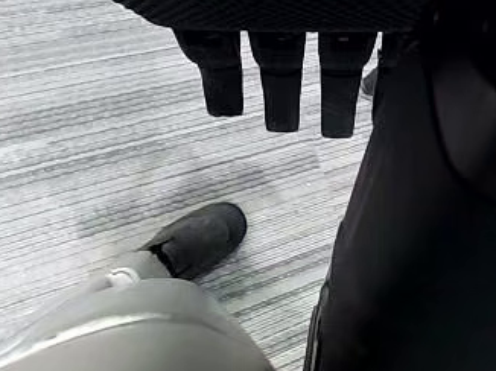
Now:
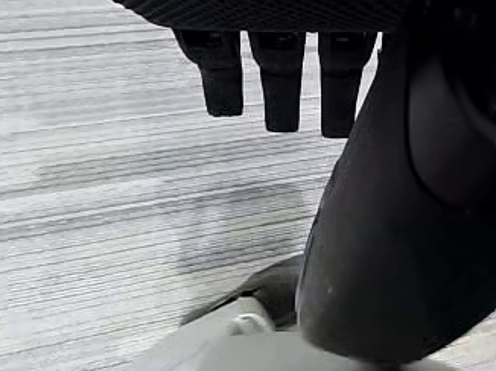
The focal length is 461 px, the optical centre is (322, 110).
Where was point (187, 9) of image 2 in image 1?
on the gripper
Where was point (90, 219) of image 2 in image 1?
out of view
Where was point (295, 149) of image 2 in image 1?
[196, 97]
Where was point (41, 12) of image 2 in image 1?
out of view
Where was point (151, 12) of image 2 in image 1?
on the gripper
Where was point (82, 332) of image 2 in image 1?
out of view
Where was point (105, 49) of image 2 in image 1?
out of view
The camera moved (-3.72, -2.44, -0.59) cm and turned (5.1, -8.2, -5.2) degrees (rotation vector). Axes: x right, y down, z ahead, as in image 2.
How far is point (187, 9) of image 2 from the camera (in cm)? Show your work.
Match in image 1: it moves with the camera, so can't triangulate
Depth ≈ 7.7 cm
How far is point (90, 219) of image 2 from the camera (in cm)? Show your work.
Match in image 1: out of view, so can't triangulate
Depth ≈ 50.5 cm
